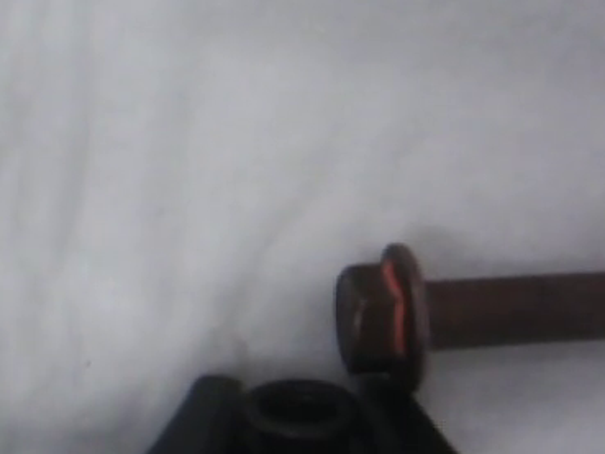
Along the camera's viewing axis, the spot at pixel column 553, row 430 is 13 cm out.
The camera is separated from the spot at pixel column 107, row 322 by 13 cm.
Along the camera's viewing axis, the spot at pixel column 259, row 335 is 13 cm out.
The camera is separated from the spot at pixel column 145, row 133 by 12 cm.
